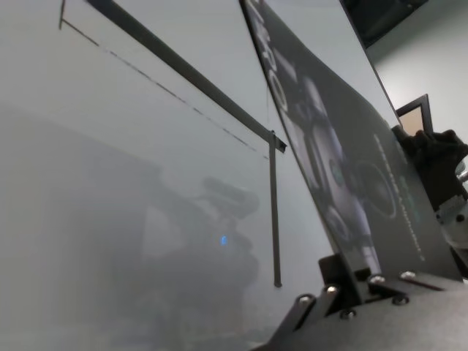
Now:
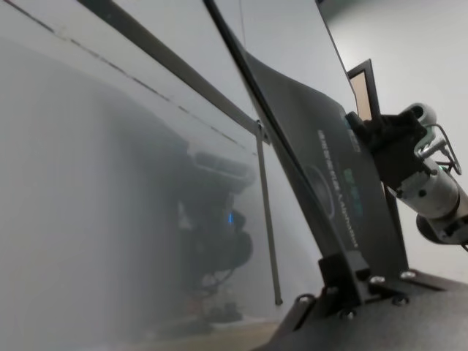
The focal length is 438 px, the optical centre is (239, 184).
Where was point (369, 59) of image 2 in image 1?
[426, 94]
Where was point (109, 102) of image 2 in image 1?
[135, 97]
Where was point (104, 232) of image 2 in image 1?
[121, 185]
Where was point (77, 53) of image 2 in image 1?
[114, 60]
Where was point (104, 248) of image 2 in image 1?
[120, 196]
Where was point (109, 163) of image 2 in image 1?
[130, 139]
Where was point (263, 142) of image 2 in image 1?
[277, 150]
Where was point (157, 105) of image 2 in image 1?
[174, 105]
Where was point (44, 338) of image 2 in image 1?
[71, 243]
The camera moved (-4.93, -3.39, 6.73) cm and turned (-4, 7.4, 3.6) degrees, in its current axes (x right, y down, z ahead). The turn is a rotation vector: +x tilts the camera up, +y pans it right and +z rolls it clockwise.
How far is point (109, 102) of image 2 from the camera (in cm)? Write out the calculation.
In image 1: (135, 97)
Lens distortion: small
Without the rotation = (135, 97) rotated by (4, -7.4, -3.6) degrees = (64, 69)
Shift in x = 64 - 109 = -45 px
Pixels from centre = 64 - 239 = -175 px
Depth = (focal length * move right - pixels from centre * move ahead) / shift = (438 * (-4.93) - (-175) * 6.73) / (-45) = (-2159.34 - (-1177.75)) / (-45) = -981.59 / (-45) = 21.8 cm
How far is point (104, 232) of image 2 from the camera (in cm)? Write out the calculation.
In image 1: (121, 185)
Lens distortion: small
Without the rotation = (121, 185) rotated by (4, -7.4, -3.6) degrees = (57, 163)
Shift in y = 163 - 232 = -69 px
Pixels from centre = 163 - 184 = -21 px
Depth = (focal length * move down - pixels from centre * move ahead) / shift = (438 * (-3.39) - (-21) * 6.73) / (-69) = (-1484.82 - (-141.33)) / (-69) = -1343.49 / (-69) = 19.5 cm
